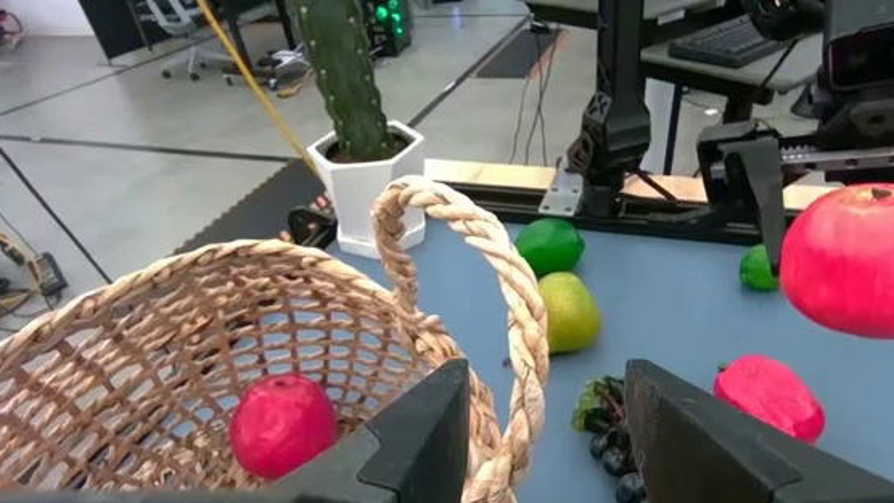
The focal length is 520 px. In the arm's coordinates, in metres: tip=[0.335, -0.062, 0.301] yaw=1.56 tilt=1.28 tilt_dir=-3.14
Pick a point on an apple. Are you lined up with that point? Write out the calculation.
Apple: pixel (877, 256)
Spot straight below the gripper: below the picture
Error right in the picture ≈ 0.151 m
Error up in the picture ≈ 0.114 m
Picture right, in the arm's axes = (cos(yaw), sin(yaw)) = (cos(1.56), sin(1.56)) = (0.011, 1.000)
Picture up, in the arm's axes = (-sin(yaw), cos(yaw)) = (-1.000, 0.011)
Move = error right · picture right + error up · picture up = 0.151 · (0.011, 1.000) + 0.114 · (-1.000, 0.011) = (-0.112, 0.152) m
Target = tip + move = (0.335, -0.062) + (-0.112, 0.152) = (0.223, 0.090) m
Length of the move = √((-0.112)² + 0.152²) = 0.189 m
Lined up (within 0.02 m)? 0.189 ≥ 0.02, so no
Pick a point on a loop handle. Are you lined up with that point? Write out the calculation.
Loop handle: pixel (489, 235)
Spot straight below the gripper: below the picture
Error right in the picture ≈ -0.014 m
Error up in the picture ≈ 0.060 m
Picture right, in the arm's axes = (cos(yaw), sin(yaw)) = (cos(1.56), sin(1.56)) = (0.011, 1.000)
Picture up, in the arm's axes = (-sin(yaw), cos(yaw)) = (-1.000, 0.011)
Move = error right · picture right + error up · picture up = -0.014 · (0.011, 1.000) + 0.060 · (-1.000, 0.011) = (-0.060, -0.013) m
Target = tip + move = (0.335, -0.062) + (-0.060, -0.013) = (0.275, -0.075) m
Length of the move = √((-0.060)² + (-0.013)²) = 0.061 m
Lined up (within 0.02 m)? 0.061 ≥ 0.02, so no
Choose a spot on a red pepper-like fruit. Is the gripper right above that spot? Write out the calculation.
Red pepper-like fruit: pixel (770, 396)
Spot straight below the gripper: below the picture
Error right in the picture ≈ 0.195 m
Error up in the picture ≈ 0.206 m
Picture right, in the arm's axes = (cos(yaw), sin(yaw)) = (cos(1.56), sin(1.56)) = (0.011, 1.000)
Picture up, in the arm's axes = (-sin(yaw), cos(yaw)) = (-1.000, 0.011)
Move = error right · picture right + error up · picture up = 0.195 · (0.011, 1.000) + 0.206 · (-1.000, 0.011) = (-0.204, 0.197) m
Target = tip + move = (0.335, -0.062) + (-0.204, 0.197) = (0.131, 0.135) m
Length of the move = √((-0.204)² + 0.197²) = 0.284 m
Lined up (within 0.02 m)? 0.284 ≥ 0.02, so no
